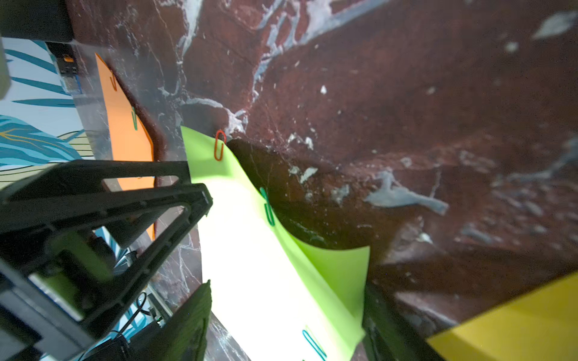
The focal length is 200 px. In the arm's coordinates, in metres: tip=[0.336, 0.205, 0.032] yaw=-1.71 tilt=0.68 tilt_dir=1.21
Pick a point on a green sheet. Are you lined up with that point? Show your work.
Green sheet: at (287, 287)
Spot straight below the gripper: (308, 267)
Offset right in the image ≈ -0.015 m
Offset up in the image ≈ -0.023 m
Image right, in the arm's axes = (cos(yaw), sin(yaw)) = (cos(-1.71), sin(-1.71)) = (-0.139, -0.990)
Image up, in the arm's axes = (-sin(yaw), cos(yaw)) = (0.990, -0.139)
Move = offset right × image right + offset up × image up = -0.015 × (-0.139, -0.990) + (-0.023) × (0.990, -0.139) = (-0.021, 0.018) m
New position = tip + move = (0.336, 0.205) + (-0.021, 0.018) = (0.315, 0.223) m
Distance to move = √((-0.021)² + 0.018²) = 0.028 m
Lined up (within 0.02 m)? 0.028 ≥ 0.02, so no
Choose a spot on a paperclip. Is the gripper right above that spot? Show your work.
Paperclip: at (262, 189)
Spot straight below the gripper: (308, 267)
Offset right in the image ≈ -0.035 m
Offset up in the image ≈ 0.033 m
Image right, in the arm's axes = (cos(yaw), sin(yaw)) = (cos(-1.71), sin(-1.71)) = (-0.139, -0.990)
Image up, in the arm's axes = (-sin(yaw), cos(yaw)) = (0.990, -0.139)
Move = offset right × image right + offset up × image up = -0.035 × (-0.139, -0.990) + 0.033 × (0.990, -0.139) = (0.038, 0.030) m
New position = tip + move = (0.336, 0.205) + (0.038, 0.030) = (0.374, 0.235) m
Distance to move = √(0.038² + 0.030²) = 0.048 m
Lined up (within 0.02 m)? 0.048 ≥ 0.02, so no
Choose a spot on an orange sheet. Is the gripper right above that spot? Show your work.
Orange sheet: at (131, 142)
Spot straight below the gripper: (308, 267)
Offset right in the image ≈ -0.262 m
Offset up in the image ≈ 0.036 m
Image right, in the arm's axes = (cos(yaw), sin(yaw)) = (cos(-1.71), sin(-1.71)) = (-0.139, -0.990)
Image up, in the arm's axes = (-sin(yaw), cos(yaw)) = (0.990, -0.139)
Move = offset right × image right + offset up × image up = -0.262 × (-0.139, -0.990) + 0.036 × (0.990, -0.139) = (0.072, 0.254) m
New position = tip + move = (0.336, 0.205) + (0.072, 0.254) = (0.408, 0.459) m
Distance to move = √(0.072² + 0.254²) = 0.264 m
Lined up (within 0.02 m)? 0.264 ≥ 0.02, so no
